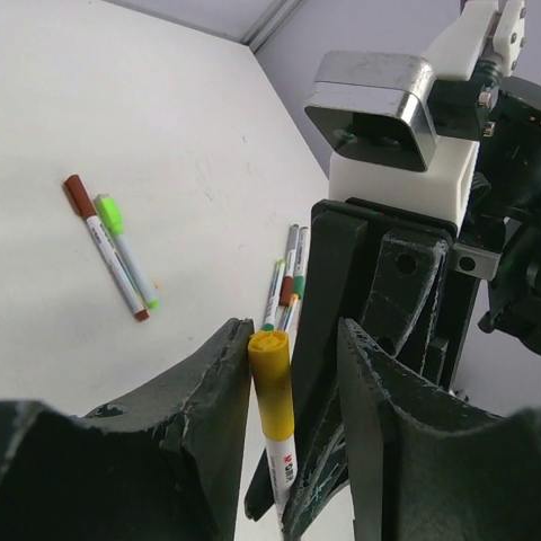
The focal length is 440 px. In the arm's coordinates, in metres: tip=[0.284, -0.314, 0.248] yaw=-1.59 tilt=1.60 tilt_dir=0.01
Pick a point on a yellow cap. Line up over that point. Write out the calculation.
Yellow cap: at (267, 346)
Where the gripper would land: (47, 479)
Gap right in the picture ≈ -0.017 m, ignoring height (the point only appears right of the landing spot because of the viewpoint)
Gap up in the picture ≈ -0.018 m, ignoring height (the point only appears above the landing spot because of the viewpoint)
Picture right, in the arm's axes = (cos(yaw), sin(yaw)) = (cos(-1.59), sin(-1.59)) = (-0.019, -1.000)
Picture up, in the arm's axes = (-sin(yaw), cos(yaw)) = (1.000, -0.019)
Move = gap right × picture right + gap up × picture up = -0.017 × (-0.019, -1.000) + (-0.018) × (1.000, -0.019) = (-0.018, 0.017) m
Target = tip + move = (0.284, -0.314) + (-0.018, 0.017) = (0.266, -0.297) m
Length of the move = √((-0.018)² + 0.017²) = 0.025 m
Lined up to begin with (within 0.02 m)? 0.025 ≥ 0.02, so no
